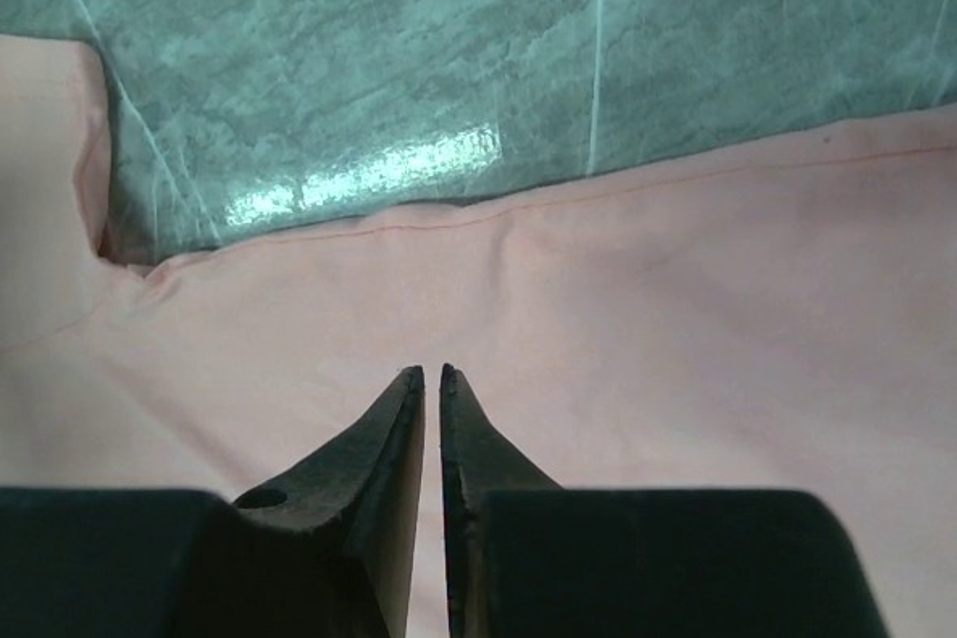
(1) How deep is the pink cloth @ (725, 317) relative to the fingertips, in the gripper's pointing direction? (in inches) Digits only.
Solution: 2.1
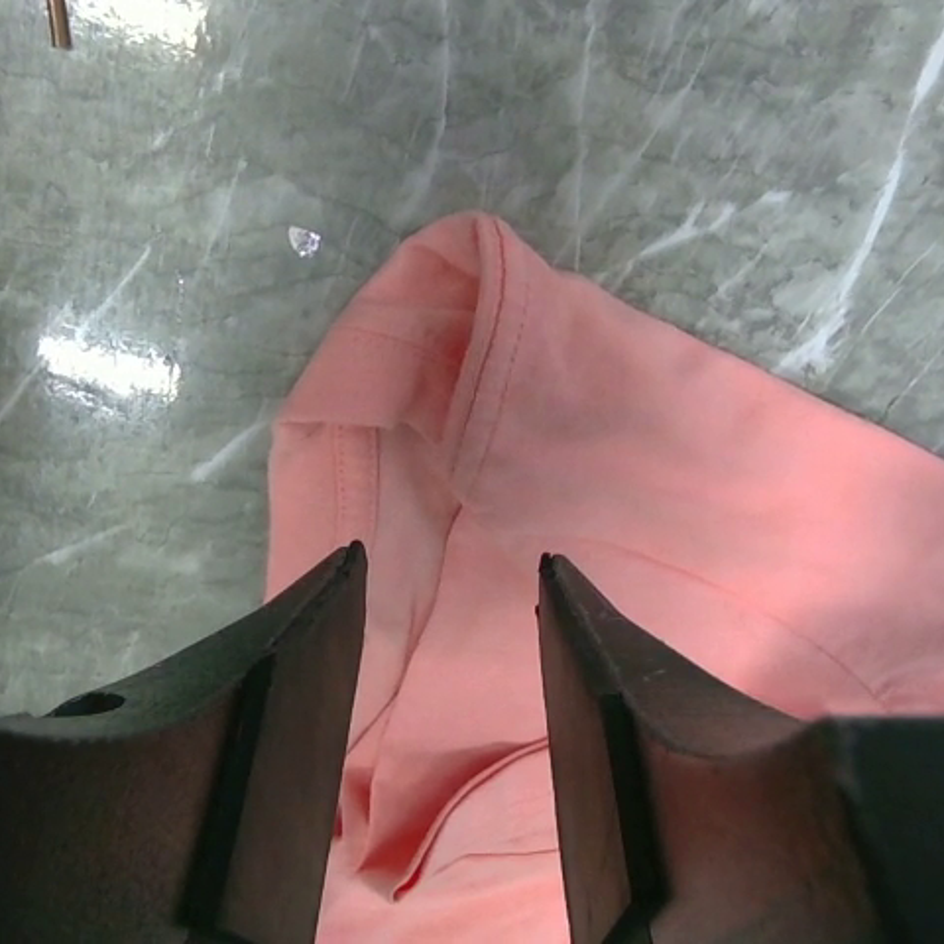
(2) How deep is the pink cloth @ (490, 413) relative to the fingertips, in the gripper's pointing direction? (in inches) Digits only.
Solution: 2.0
